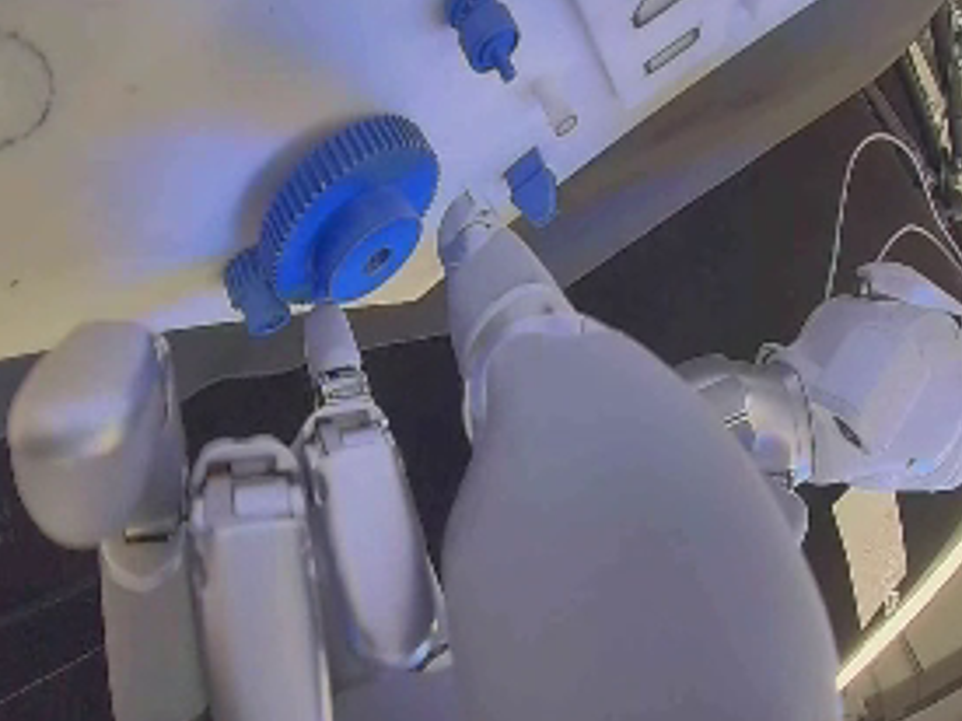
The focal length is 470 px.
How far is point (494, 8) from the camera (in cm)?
9.7
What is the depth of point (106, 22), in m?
0.057
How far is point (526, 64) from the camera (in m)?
0.140
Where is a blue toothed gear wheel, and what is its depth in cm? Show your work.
Pixel: (362, 211)
Endpoints: (274, 292), (425, 141)
Size in pixels = sqrt((425 - 274)^2 + (292 - 141)^2) = 214 px
True size ≈ 6.0 cm
Distance = focal length * true size / size in pixels = 470 * 6.0 / 214 = 13.2 cm
